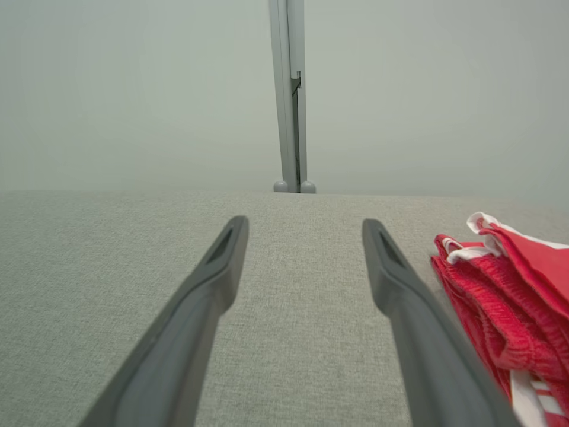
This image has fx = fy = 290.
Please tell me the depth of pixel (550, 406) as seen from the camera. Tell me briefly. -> It's about 0.149 m away.
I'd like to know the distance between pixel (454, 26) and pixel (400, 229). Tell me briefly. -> Just about 0.440 m.
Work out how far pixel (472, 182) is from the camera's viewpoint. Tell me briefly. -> Its depth is about 0.651 m.
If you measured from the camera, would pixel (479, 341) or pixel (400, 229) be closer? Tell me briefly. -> Should be pixel (479, 341).
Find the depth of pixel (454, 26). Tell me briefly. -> Roughly 0.502 m.
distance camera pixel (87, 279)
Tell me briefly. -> I'd say 0.298 m.
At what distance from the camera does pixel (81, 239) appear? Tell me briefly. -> About 0.362 m from the camera.
